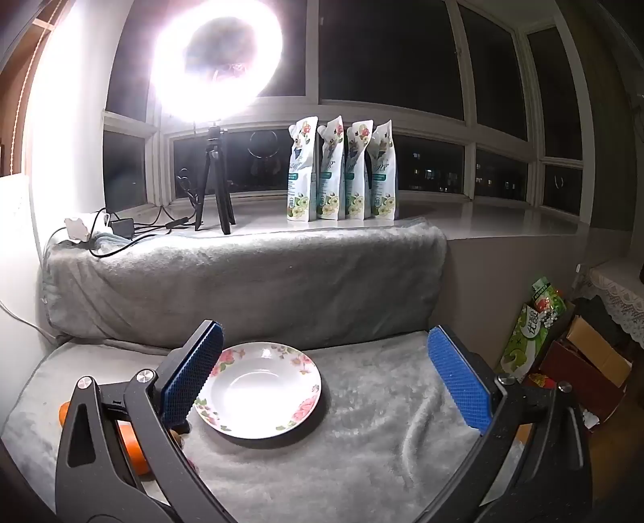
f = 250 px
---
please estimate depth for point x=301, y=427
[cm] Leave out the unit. 25.2
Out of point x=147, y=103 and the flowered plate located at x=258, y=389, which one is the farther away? point x=147, y=103
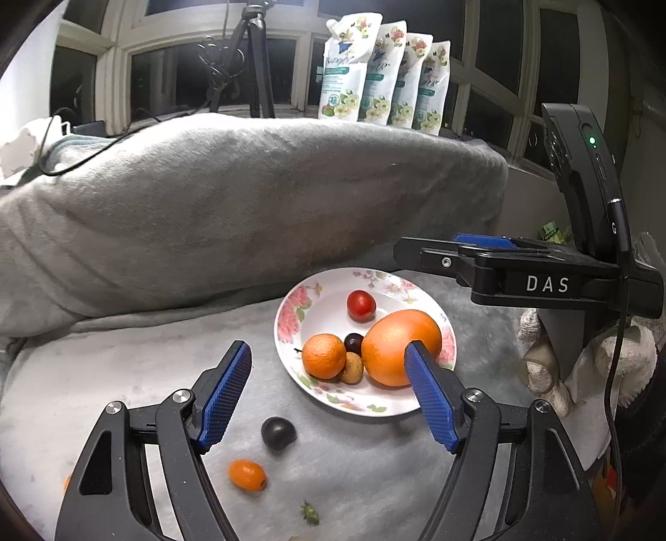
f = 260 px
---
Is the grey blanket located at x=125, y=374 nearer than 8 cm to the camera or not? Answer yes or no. no
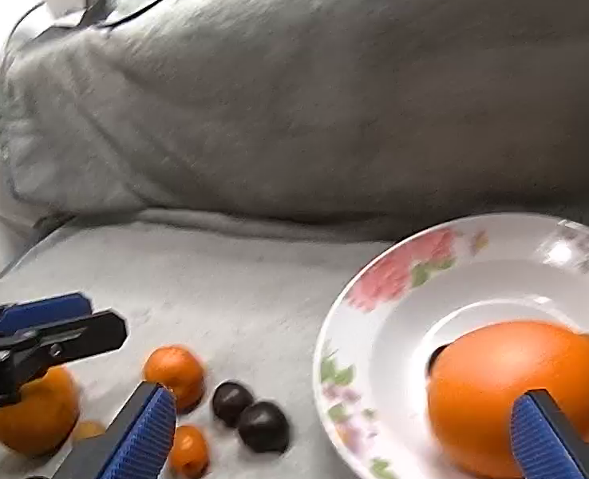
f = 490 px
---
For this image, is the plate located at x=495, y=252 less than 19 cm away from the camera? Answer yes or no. no
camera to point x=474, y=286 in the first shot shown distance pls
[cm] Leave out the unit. 44.5
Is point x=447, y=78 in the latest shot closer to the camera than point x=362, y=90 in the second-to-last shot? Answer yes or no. yes
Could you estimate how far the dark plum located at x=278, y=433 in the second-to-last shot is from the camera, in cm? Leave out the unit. 16.1
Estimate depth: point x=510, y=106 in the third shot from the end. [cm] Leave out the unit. 107.8
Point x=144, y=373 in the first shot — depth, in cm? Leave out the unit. 6.3
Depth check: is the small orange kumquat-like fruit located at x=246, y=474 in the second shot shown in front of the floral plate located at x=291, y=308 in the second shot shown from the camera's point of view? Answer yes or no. yes
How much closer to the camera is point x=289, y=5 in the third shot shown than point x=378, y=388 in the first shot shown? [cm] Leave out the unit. 5.9
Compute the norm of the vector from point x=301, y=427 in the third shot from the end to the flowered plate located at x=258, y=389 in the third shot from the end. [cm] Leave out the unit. 8.9
